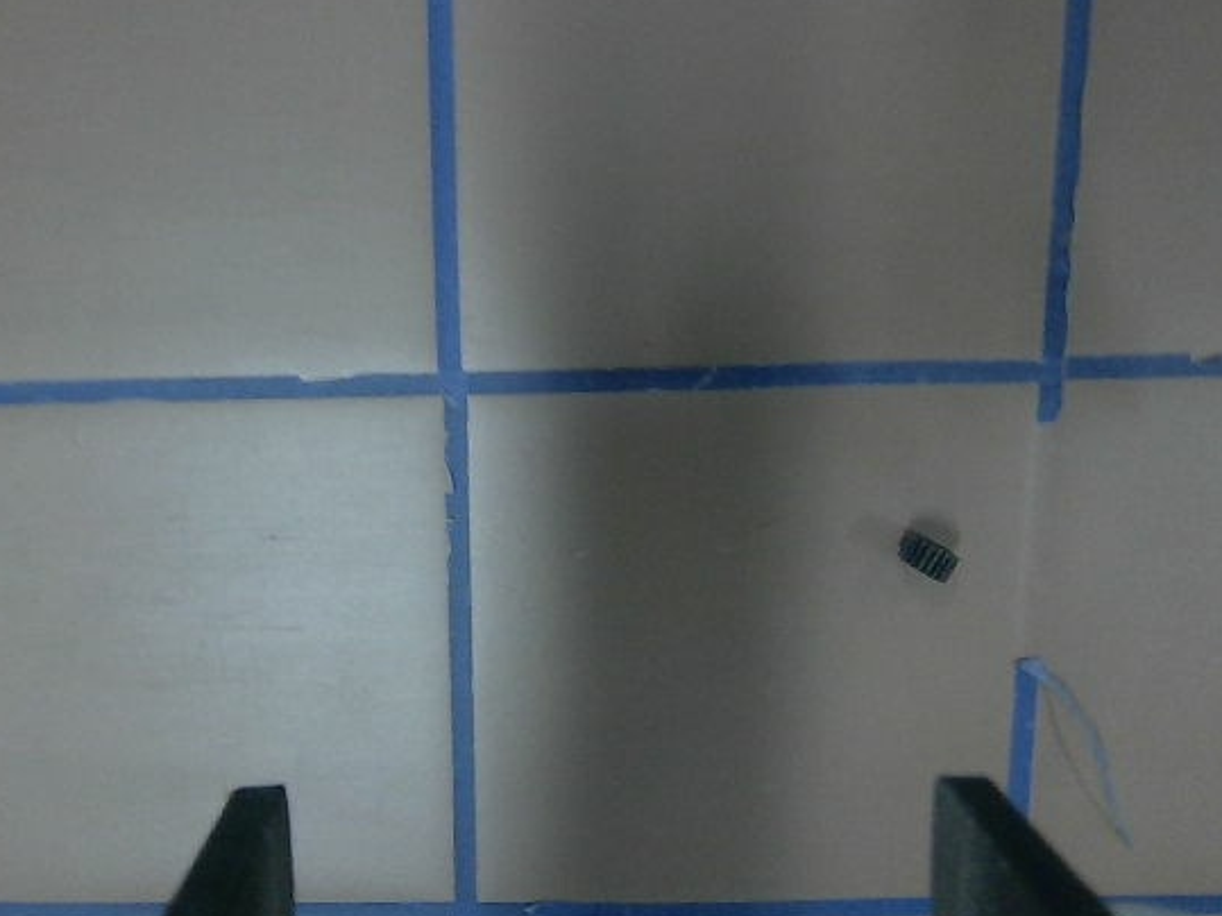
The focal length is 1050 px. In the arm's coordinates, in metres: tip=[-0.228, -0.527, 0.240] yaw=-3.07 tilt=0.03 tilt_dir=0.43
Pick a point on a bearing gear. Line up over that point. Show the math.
Bearing gear: pixel (935, 552)
Spot straight below the gripper: (576, 495)
Gap right in the picture ≈ 0.137 m
Gap up in the picture ≈ -0.023 m
Picture right, in the arm's axes = (cos(yaw), sin(yaw)) = (cos(-3.07), sin(-3.07)) = (-0.997, -0.072)
Picture up, in the arm's axes = (-sin(yaw), cos(yaw)) = (0.072, -0.997)
Move = gap right · picture right + gap up · picture up = 0.137 · (-0.997, -0.072) + (-0.023) · (0.072, -0.997) = (-0.138, 0.013) m
New position = tip + move = (-0.228, -0.527) + (-0.138, 0.013) = (-0.366, -0.514) m
Length of the move = √((-0.138)² + 0.013²) = 0.139 m
Lined up already (within 0.02 m)? 0.139 ≥ 0.02, so no
